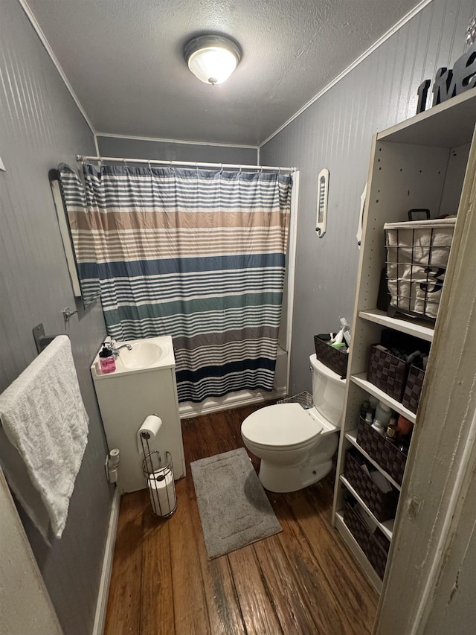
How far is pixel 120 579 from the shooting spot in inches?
47.6

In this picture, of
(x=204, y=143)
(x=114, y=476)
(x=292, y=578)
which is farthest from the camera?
(x=204, y=143)

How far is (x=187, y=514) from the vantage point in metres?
1.49

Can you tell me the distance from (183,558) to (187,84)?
8.23 feet

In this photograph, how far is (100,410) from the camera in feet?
4.78

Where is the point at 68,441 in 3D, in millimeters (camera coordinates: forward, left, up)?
(749, 494, -359)

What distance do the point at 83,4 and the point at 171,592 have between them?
95.6 inches

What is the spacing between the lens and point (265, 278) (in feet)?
7.13

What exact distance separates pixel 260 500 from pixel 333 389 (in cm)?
82

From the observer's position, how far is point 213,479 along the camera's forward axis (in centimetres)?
170

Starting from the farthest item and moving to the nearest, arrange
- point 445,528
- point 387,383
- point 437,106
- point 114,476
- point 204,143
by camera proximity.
1. point 204,143
2. point 114,476
3. point 387,383
4. point 437,106
5. point 445,528

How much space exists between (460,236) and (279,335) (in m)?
2.09

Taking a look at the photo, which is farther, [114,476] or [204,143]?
[204,143]

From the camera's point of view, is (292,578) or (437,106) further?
(292,578)

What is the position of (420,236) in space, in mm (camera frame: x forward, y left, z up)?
(819, -581, 258)

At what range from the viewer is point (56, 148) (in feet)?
3.92

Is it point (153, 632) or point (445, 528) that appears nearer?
point (445, 528)

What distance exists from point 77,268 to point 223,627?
66.1 inches

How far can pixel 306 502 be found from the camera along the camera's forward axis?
1.55 meters

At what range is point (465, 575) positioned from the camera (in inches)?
15.5

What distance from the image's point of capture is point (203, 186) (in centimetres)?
186

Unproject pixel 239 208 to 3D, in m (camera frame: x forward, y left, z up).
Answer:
(1.97, -0.01, 0.83)

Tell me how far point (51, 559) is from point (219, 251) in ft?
5.90
